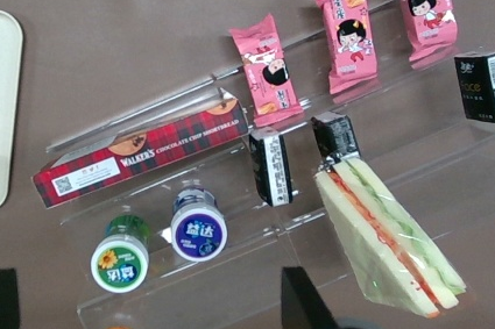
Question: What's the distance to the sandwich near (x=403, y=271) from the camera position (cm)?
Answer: Approximately 36.6 cm.

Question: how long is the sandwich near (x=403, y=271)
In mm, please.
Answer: Approximately 148 mm.

